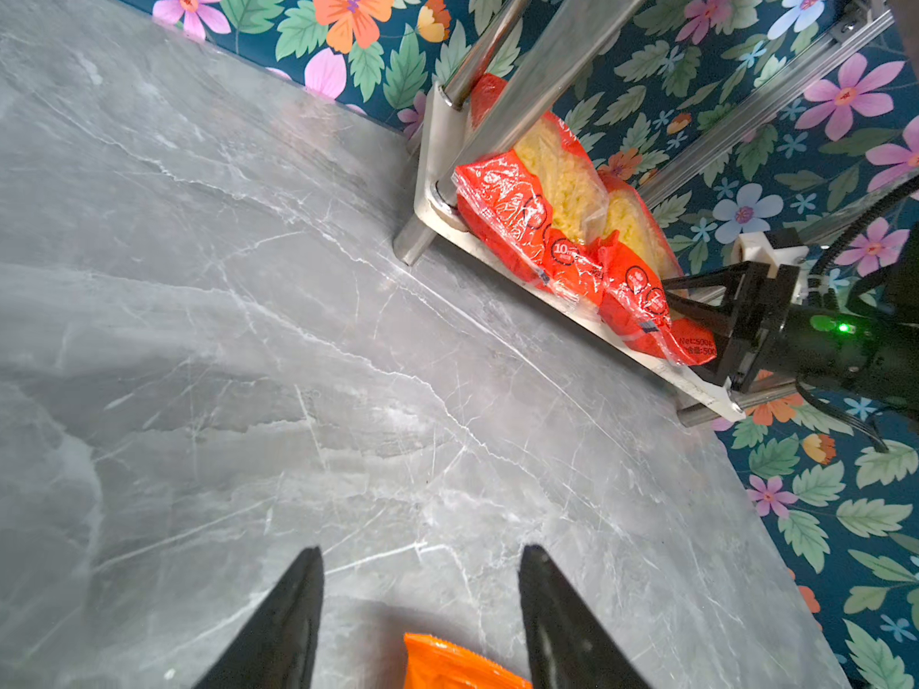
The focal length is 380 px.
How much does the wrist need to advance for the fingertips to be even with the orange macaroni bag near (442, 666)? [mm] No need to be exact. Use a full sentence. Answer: The remaining forward travel before the fingers are even with the orange macaroni bag near (442, 666) is 36 millimeters.
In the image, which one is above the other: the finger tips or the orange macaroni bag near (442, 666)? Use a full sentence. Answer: In the image, the finger tips are above the orange macaroni bag near (442, 666).
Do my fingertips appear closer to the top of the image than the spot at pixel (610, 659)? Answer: Yes.
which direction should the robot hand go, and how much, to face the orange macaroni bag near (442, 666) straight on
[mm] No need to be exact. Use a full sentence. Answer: In the wrist camera view, aligning the jaws with the orange macaroni bag near (442, 666) takes a move of 9 millimeters right and 115 millimeters down.
